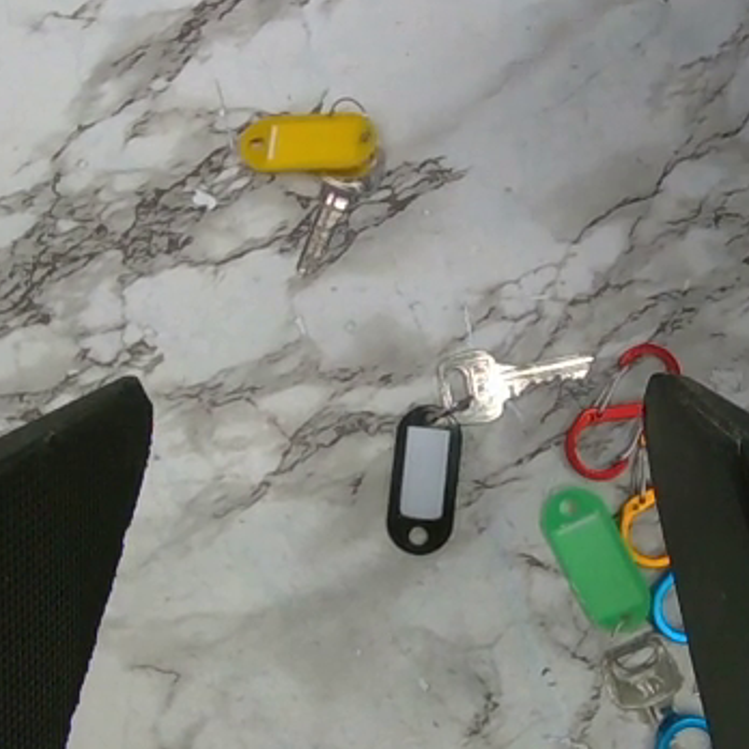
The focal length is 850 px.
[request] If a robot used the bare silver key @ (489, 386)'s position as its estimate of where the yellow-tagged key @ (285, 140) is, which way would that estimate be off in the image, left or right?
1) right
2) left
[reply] 1
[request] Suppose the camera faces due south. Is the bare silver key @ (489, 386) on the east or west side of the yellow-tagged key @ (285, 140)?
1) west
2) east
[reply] 1
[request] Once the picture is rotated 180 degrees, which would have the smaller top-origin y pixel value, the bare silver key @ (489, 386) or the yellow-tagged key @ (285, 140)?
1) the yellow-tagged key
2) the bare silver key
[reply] 2
